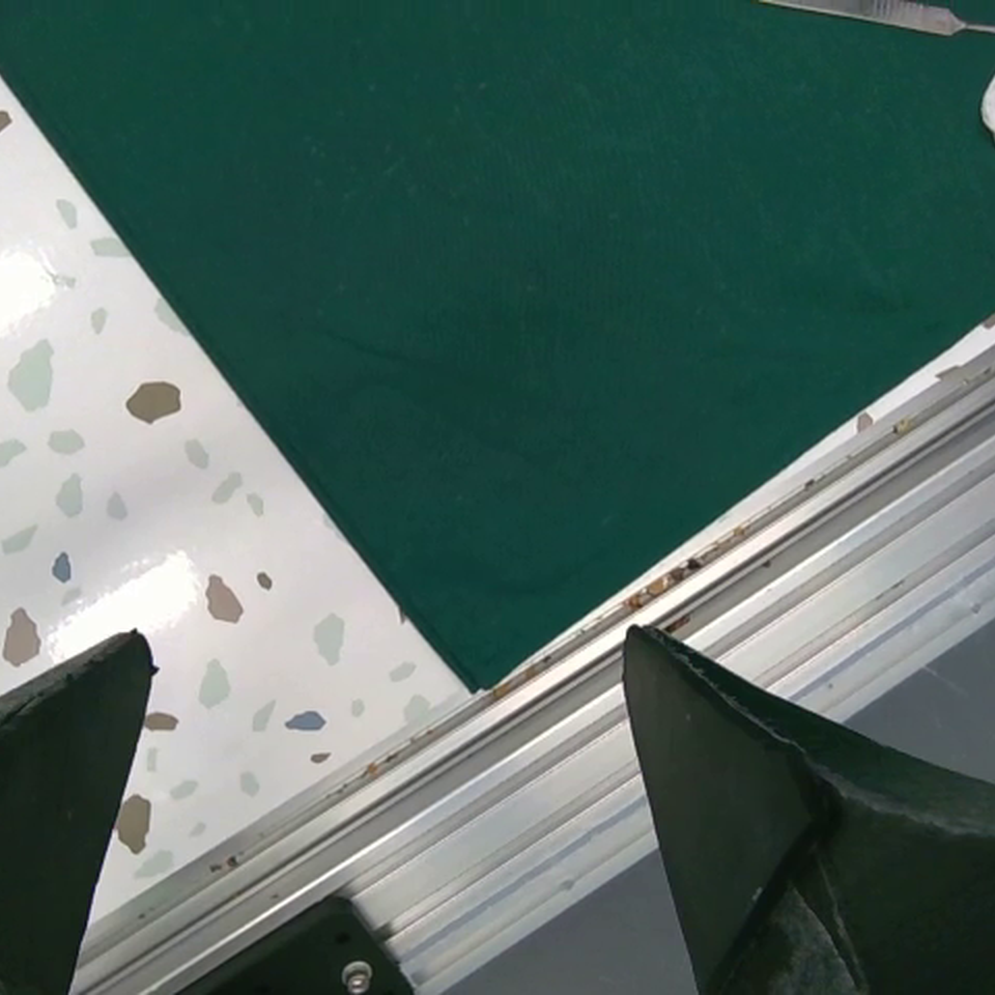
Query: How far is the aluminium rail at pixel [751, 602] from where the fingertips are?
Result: around 26.9 centimeters
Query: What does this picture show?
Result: It shows a dark green cloth on a speckled white surface beside a metal rail, with two dark gripper fingers in the foreground.
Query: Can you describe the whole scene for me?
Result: A dark green cloth covers much of a glossy white surface patterned with brown, pale green and blue flecks. A grooved silver metal rail runs diagonally along the edge, with brownish debris in its groove, and two dark gripper fingers reach in from the bottom. At the upper right, part of a slim metal tool and the edge of something white are just in view.
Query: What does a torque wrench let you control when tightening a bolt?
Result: How much twisting force is applied.
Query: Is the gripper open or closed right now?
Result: It's open.
